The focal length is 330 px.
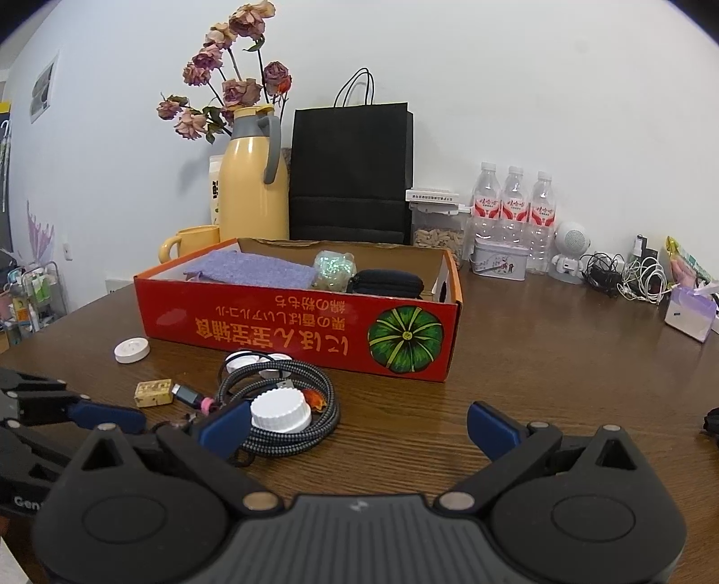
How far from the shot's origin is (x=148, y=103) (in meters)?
0.773

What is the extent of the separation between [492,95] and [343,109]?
33.1 centimetres

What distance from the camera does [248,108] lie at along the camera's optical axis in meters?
0.500

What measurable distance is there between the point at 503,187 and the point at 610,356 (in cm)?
46.8

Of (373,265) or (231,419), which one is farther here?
(373,265)

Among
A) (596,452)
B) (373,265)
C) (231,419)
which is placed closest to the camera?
(596,452)

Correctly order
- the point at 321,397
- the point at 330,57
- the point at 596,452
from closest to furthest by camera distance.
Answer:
the point at 596,452 < the point at 321,397 < the point at 330,57

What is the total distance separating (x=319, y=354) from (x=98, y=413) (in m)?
0.184

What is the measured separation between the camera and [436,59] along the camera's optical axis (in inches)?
22.27

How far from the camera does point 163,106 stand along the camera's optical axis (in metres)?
0.576

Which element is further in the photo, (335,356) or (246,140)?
(246,140)

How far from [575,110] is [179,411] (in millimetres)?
880

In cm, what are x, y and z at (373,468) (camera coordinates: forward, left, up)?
(18.8, -0.8, -8.7)

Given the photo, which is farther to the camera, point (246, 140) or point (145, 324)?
point (246, 140)

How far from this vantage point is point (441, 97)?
1.981 ft

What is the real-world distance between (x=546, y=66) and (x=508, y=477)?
2.777 feet

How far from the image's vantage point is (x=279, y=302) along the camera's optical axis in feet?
0.882

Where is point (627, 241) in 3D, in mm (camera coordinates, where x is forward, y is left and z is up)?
(594, -637, 197)

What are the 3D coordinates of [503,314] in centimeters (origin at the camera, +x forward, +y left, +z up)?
(42.6, -19.3, 1.3)

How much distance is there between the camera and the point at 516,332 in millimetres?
376

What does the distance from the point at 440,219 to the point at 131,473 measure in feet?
2.068

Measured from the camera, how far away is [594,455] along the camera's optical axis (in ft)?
0.211

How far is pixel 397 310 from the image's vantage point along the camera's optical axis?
0.826 ft
